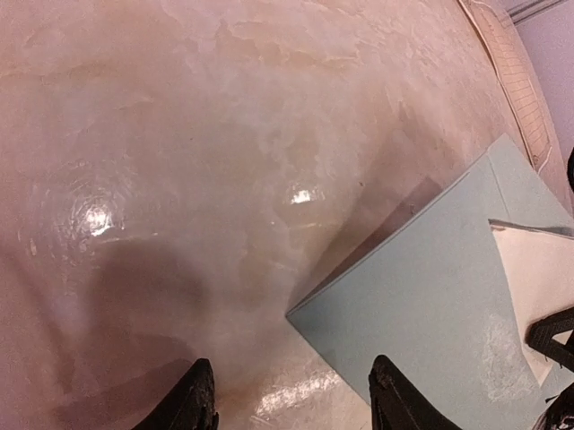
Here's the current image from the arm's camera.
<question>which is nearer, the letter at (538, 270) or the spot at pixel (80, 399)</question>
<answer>The spot at pixel (80, 399).</answer>
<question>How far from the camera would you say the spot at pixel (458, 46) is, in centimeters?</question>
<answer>24.4 cm.</answer>
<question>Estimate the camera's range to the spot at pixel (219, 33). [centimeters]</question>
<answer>12.0 cm.</answer>
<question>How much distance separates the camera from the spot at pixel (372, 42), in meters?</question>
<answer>0.171 m.</answer>
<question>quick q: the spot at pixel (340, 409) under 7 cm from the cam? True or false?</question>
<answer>False.</answer>
